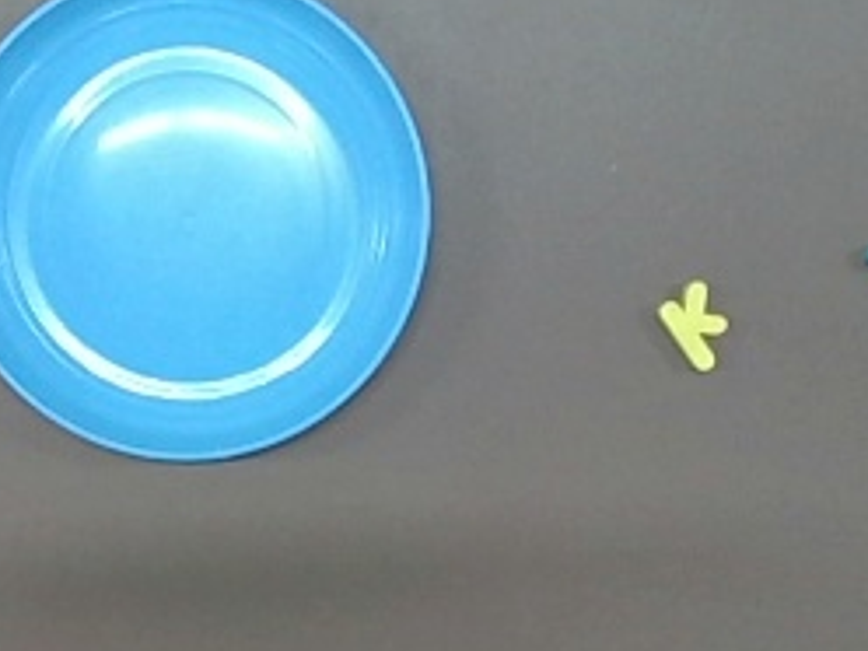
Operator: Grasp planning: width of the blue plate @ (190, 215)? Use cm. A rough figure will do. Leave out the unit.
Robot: 20
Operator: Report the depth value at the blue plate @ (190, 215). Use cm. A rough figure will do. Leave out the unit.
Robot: 56
